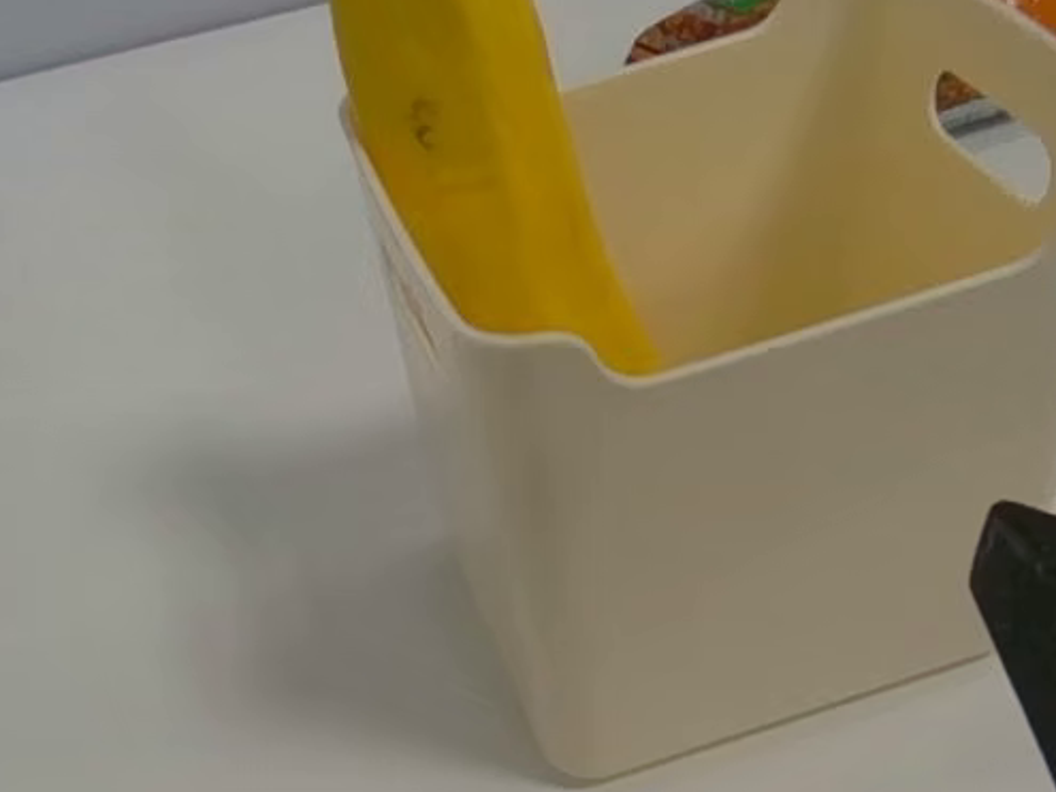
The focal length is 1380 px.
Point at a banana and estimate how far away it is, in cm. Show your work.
Position in the image: (457, 114)
Edge pixels: (356, 134), (548, 68)
Size in the image = √((548 - 356)² + (134 - 68)²) = 203 px
Physical size ≈ 3.6 cm
Depth = focal length × physical size / size in the image = 1380 × 3.6 / 203 = 24.5 cm
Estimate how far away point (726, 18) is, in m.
0.44
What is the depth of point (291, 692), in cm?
33.5
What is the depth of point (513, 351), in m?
0.21
